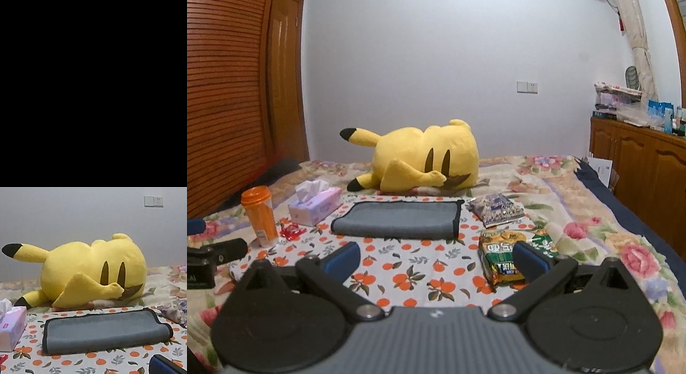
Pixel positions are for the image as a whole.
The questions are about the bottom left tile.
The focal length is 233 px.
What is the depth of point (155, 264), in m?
1.888
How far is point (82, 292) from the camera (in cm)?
72.2
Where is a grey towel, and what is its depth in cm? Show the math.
Pixel: (105, 332)
Opposite edges: (42, 338), (169, 325)
Apparent span = sqrt((169 - 42)^2 + (338 - 325)^2) = 128 px
Real span: about 30.1 cm
Depth = focal length * real span / apparent span = 233 * 30.1 / 128 = 54.8 cm
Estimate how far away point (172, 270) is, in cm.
111.7
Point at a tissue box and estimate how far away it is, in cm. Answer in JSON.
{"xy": [2, 329], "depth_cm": 49.5}
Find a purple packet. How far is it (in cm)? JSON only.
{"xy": [183, 312], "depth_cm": 59.5}
